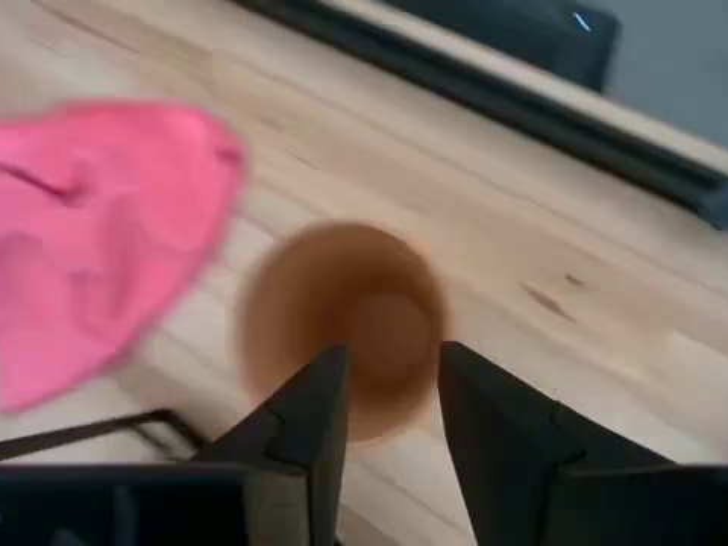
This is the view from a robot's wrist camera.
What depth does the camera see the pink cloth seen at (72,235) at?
330 mm or so.
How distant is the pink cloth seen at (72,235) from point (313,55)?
I'd say 209 mm.
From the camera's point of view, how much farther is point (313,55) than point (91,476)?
It's 313 mm farther away.
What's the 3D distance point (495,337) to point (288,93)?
218 mm or so.
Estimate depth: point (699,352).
274 mm or so.
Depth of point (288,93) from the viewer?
347 mm from the camera.
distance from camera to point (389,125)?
It's roughly 329 mm from the lens.
